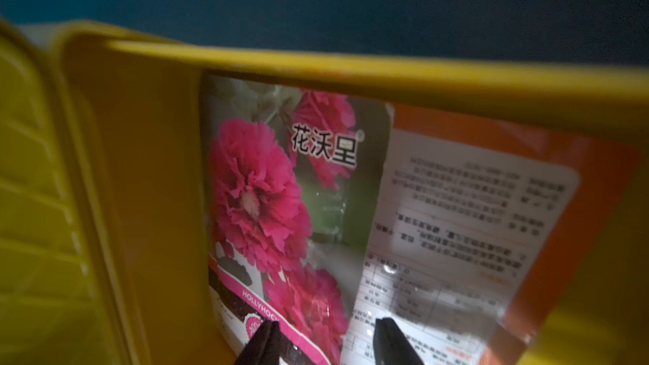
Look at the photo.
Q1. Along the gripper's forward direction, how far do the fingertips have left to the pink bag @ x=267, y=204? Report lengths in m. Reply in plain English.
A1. Looking down the gripper's axis, the fingertips are behind the pink bag @ x=267, y=204 by 0.040 meters.

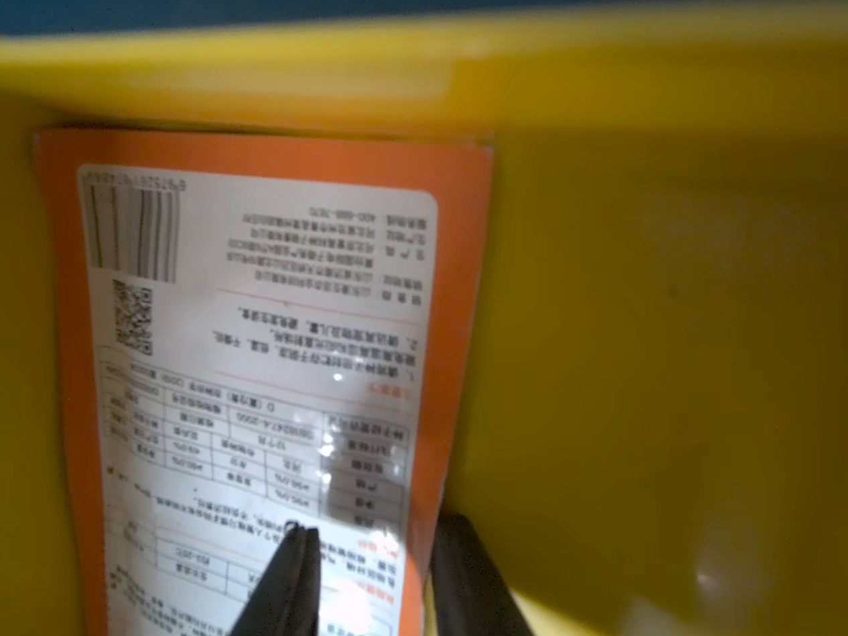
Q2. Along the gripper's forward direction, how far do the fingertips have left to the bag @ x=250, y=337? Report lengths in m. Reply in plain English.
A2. Looking down the gripper's axis, the fingertips are behind the bag @ x=250, y=337 by 0.025 meters.

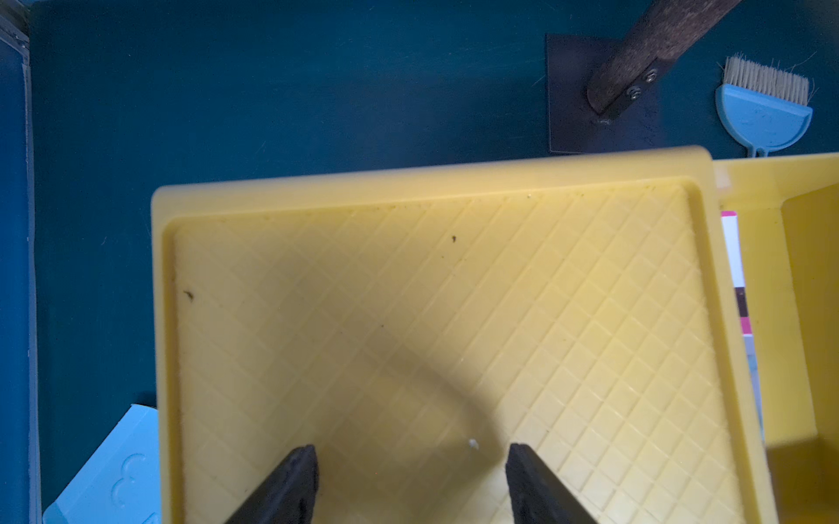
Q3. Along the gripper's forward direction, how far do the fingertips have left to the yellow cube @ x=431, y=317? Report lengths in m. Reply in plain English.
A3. Looking down the gripper's axis, the fingertips are behind the yellow cube @ x=431, y=317 by 0.022 meters.

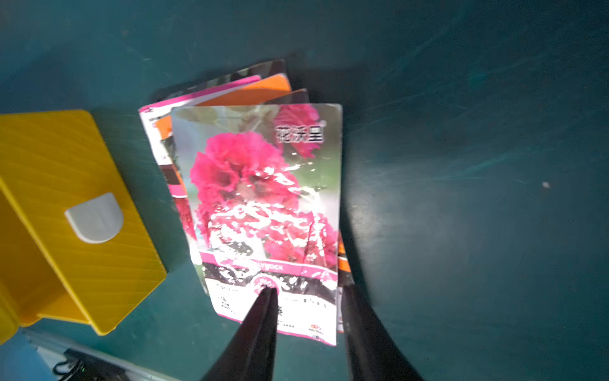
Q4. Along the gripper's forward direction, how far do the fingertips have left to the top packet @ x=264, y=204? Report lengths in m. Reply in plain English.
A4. Looking down the gripper's axis, the fingertips are behind the top packet @ x=264, y=204 by 0.058 meters.

